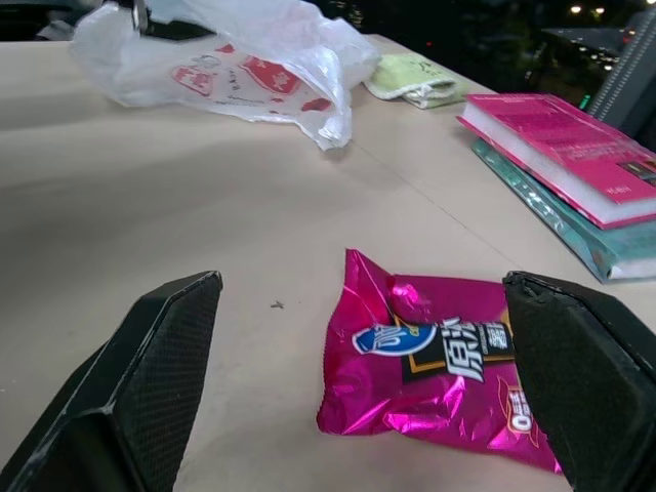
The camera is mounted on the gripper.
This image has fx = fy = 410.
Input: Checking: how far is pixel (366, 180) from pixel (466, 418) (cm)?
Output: Best guess: 26.1 centimetres.
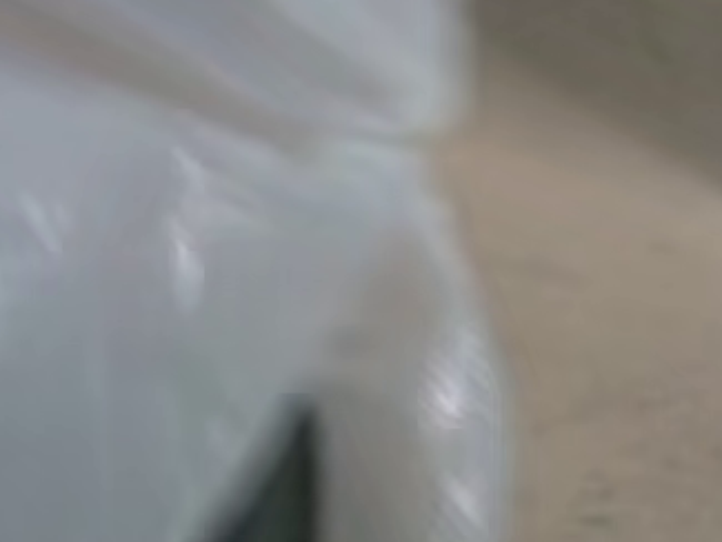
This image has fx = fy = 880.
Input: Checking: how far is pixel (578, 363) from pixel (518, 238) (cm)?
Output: Best guess: 2.5 centimetres.
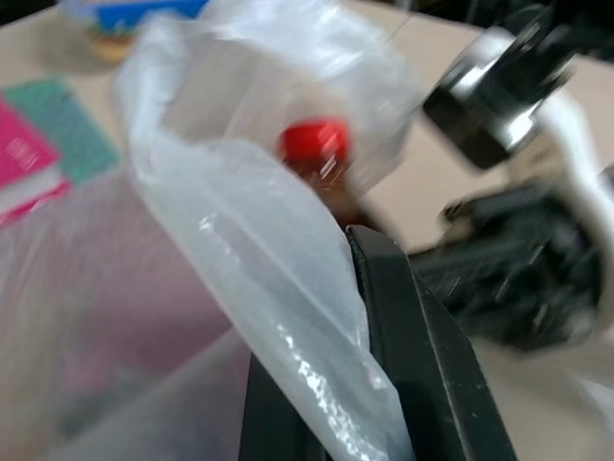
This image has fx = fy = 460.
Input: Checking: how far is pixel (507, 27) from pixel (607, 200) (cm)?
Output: Best guess: 6.2 centimetres.
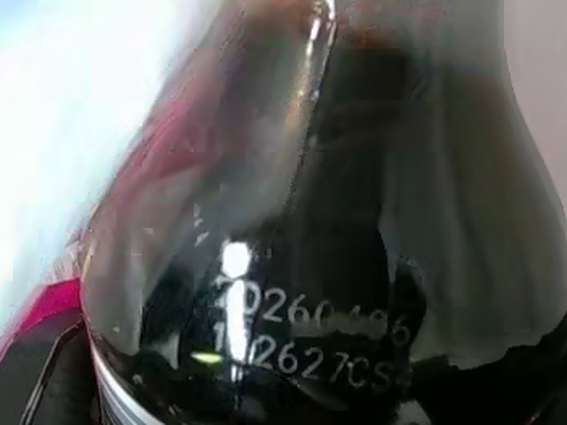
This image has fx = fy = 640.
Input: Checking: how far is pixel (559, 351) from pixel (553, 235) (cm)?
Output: Best guess: 1.5 centimetres.
